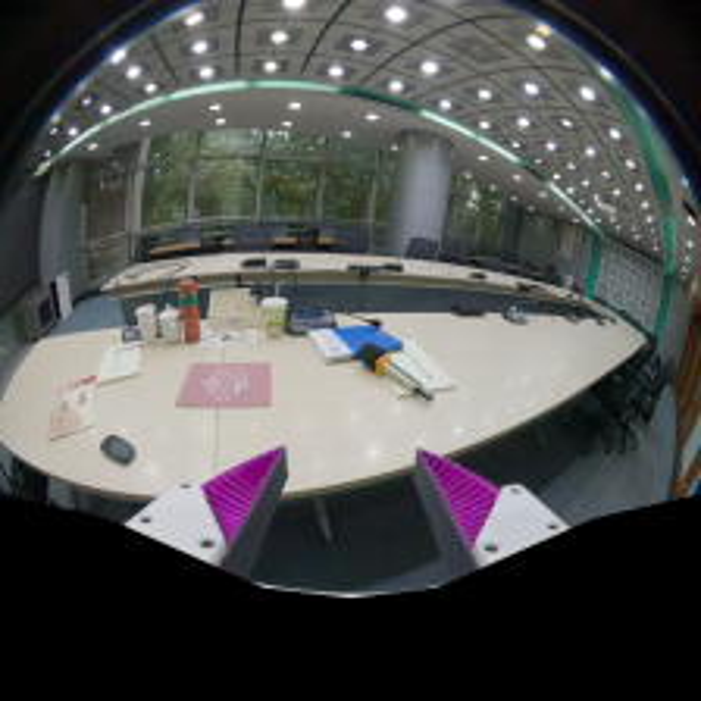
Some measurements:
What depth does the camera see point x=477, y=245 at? around 7.38 m
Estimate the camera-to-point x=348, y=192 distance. around 5.32 m
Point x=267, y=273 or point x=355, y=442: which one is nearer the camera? point x=355, y=442
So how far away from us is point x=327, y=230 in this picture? around 4.60 m
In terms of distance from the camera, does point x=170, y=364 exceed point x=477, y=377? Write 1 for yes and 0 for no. 0
